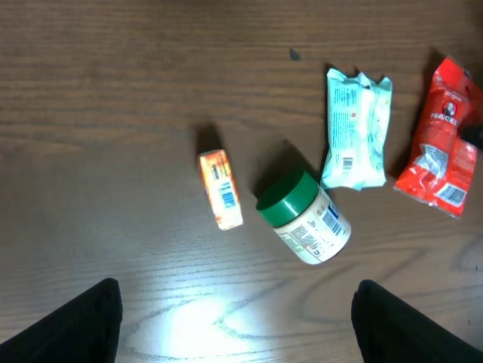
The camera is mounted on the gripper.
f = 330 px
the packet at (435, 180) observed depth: 14.9 inches.
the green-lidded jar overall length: 3.6 inches.
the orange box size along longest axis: 3.0 inches.
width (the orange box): 1.0 inches.
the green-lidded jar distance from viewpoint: 12.3 inches.
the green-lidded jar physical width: 2.5 inches.
